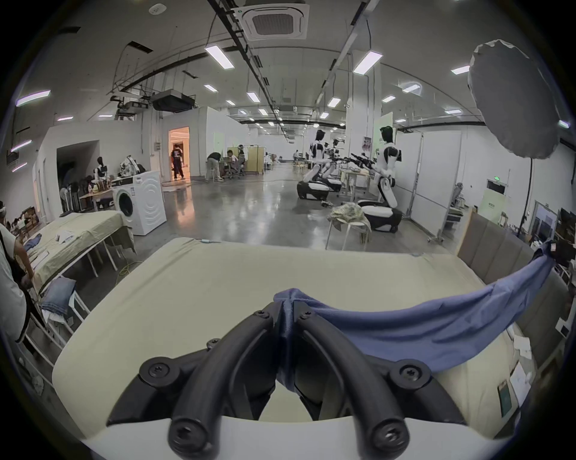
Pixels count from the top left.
Depth reading at the spot at (283,199)?
[a] 650 cm
[b] 382 cm
[b]
Which is closer: the spot at (343,92), the spot at (413,204)?
[a] the spot at (343,92)
[b] the spot at (413,204)
[b]
Say how much deeper the spot at (235,289) sits than the spot at (191,346).
[a] 46 cm
[b] 13 cm
[c] 7 cm
[d] 25 cm
[d]
